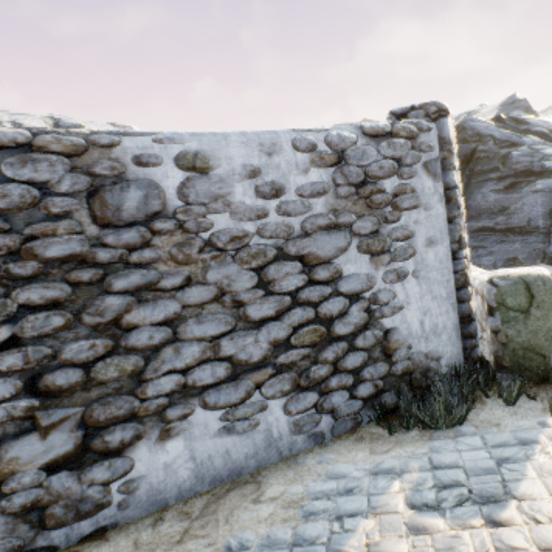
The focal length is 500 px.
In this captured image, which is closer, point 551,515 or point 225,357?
point 551,515

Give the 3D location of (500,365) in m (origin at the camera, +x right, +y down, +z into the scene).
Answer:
(2.48, 0.98, 5.34)

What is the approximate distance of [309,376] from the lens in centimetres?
473

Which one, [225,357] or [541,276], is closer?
[225,357]

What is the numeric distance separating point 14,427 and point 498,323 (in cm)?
443

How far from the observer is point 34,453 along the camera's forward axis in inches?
154

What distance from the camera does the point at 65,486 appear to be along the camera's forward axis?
4001mm

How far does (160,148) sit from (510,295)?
3.83 meters

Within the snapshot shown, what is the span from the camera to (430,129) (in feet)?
16.9

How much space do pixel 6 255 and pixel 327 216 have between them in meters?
2.55

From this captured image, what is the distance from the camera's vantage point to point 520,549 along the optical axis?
2.97m

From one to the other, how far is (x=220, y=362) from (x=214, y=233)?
3.52 feet

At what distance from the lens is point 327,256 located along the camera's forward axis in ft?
15.6

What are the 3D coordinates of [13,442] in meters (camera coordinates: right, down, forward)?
(-1.73, 1.08, 3.86)

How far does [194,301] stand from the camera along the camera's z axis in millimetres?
4271

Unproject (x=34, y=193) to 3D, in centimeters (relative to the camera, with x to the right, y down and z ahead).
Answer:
(-168, -62, 379)

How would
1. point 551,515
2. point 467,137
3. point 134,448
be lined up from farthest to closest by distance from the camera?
point 467,137 > point 134,448 > point 551,515

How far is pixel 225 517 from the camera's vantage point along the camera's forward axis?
3972 millimetres

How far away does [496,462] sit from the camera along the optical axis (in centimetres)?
390

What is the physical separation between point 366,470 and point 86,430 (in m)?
2.15

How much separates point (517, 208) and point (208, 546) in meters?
12.2

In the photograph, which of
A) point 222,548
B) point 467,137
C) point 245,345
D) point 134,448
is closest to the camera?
point 222,548
